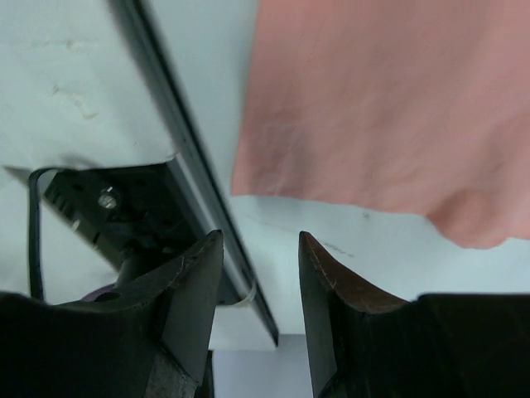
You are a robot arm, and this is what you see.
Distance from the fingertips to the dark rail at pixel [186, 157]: 6.8 cm.
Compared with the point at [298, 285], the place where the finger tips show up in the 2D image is higher.
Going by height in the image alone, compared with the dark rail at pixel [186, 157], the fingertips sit lower.
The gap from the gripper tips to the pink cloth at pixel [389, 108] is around 8.5 cm.
